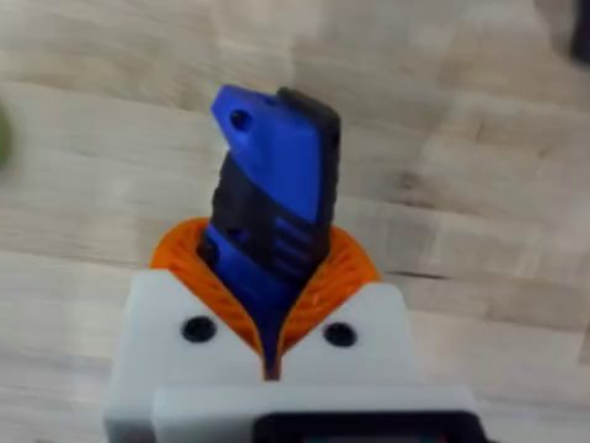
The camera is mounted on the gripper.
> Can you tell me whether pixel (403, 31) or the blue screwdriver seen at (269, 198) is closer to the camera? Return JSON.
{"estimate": "blue screwdriver seen at (269, 198)"}
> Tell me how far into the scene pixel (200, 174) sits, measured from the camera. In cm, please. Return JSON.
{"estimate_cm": 34.7}
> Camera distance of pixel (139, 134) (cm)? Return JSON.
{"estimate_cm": 33.1}
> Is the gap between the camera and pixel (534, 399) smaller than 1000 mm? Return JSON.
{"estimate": true}
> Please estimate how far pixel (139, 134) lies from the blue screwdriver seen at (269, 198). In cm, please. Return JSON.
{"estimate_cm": 20.6}
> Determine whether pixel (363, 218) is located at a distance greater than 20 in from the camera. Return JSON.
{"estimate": false}
